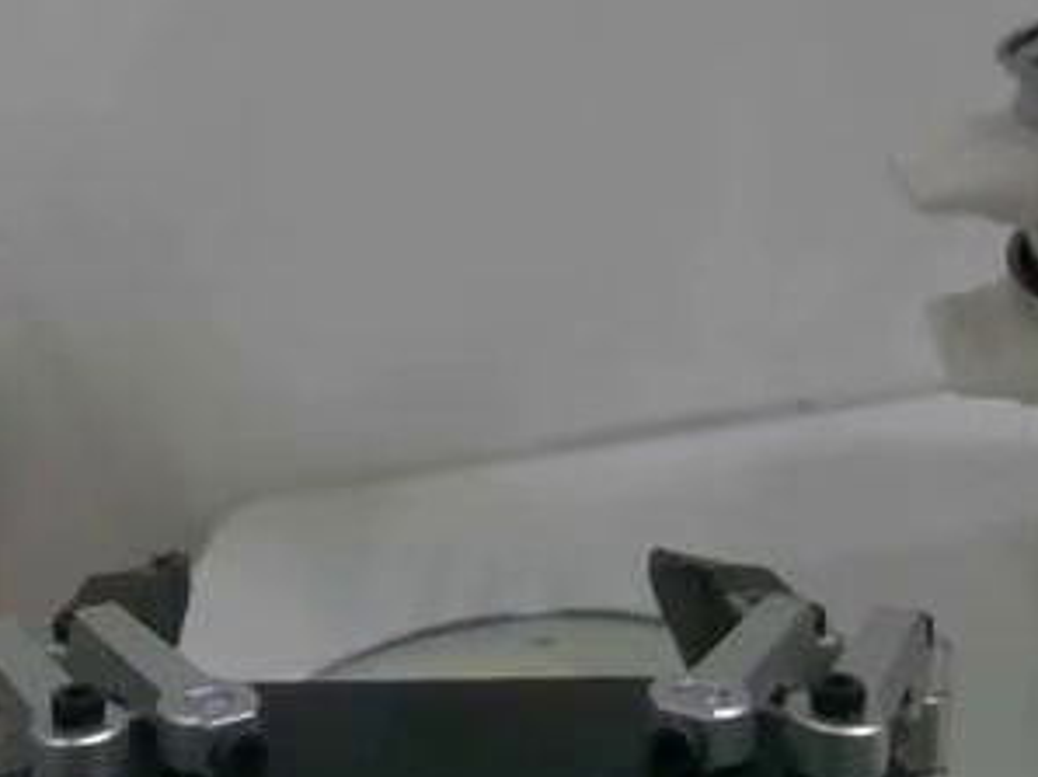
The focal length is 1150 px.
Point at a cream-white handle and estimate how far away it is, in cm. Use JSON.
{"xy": [1022, 360], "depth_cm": 35.7}
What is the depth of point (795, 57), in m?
0.639
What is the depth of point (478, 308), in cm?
71.3
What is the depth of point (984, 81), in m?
0.623
